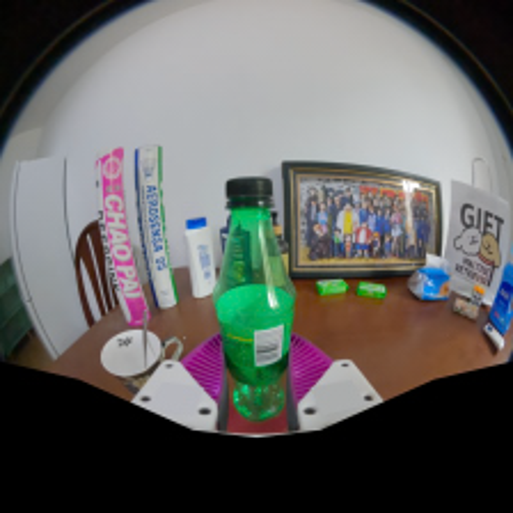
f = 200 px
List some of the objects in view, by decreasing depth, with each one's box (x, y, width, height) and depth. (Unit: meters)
framed group photo: [282, 163, 160, 114], 0.559 m
green candy packet: [316, 279, 32, 16], 0.499 m
white bottle: [186, 218, 29, 80], 0.477 m
green candy packet: [357, 282, 30, 16], 0.458 m
white mug: [101, 330, 82, 64], 0.213 m

